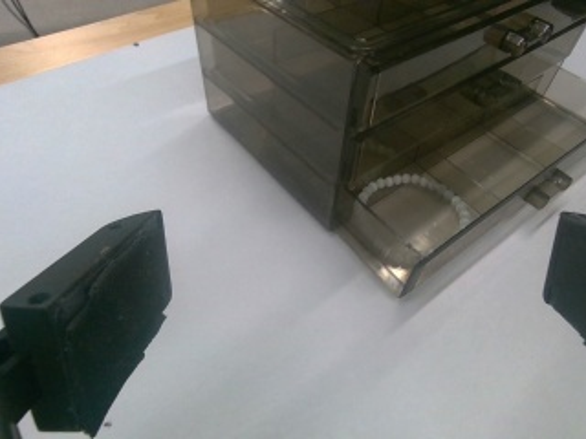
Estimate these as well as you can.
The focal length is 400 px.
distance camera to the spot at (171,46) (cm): 35.2
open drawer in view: Yep
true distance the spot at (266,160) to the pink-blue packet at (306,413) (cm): Not in frame
